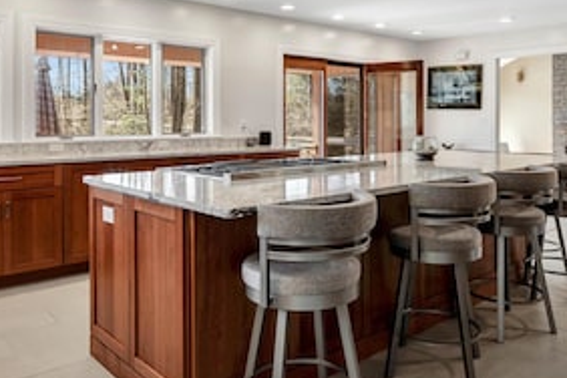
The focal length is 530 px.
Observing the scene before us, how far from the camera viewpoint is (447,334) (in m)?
3.12

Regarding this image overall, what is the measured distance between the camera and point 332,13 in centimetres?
603

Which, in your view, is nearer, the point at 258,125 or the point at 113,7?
the point at 113,7

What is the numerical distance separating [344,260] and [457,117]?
646cm

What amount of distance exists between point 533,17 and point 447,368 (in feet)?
16.6

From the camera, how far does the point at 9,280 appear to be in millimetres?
4089

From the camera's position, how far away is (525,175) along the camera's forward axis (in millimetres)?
3000

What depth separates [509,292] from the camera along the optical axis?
3817 millimetres

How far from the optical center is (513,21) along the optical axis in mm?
6505

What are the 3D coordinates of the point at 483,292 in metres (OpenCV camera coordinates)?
(1.35, 0.67, 3.75)

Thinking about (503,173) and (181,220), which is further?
(503,173)

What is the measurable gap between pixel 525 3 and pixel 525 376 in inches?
166

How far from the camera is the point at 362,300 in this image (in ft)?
9.27

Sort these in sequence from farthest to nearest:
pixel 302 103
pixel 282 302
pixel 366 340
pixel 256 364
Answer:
pixel 302 103, pixel 366 340, pixel 256 364, pixel 282 302

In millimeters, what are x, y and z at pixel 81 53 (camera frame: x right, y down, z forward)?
(-1870, -1274, 4785)

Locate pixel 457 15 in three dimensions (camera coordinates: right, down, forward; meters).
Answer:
(2.09, -2.10, 6.16)

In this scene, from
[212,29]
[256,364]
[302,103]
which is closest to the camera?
[256,364]

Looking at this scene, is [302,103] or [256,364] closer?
[256,364]

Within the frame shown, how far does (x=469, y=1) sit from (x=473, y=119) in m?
2.62

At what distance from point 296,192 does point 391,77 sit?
19.1ft

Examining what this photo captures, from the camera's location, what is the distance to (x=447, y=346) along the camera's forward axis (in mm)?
3047

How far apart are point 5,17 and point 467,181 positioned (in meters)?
3.83

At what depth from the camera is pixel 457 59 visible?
7787 mm
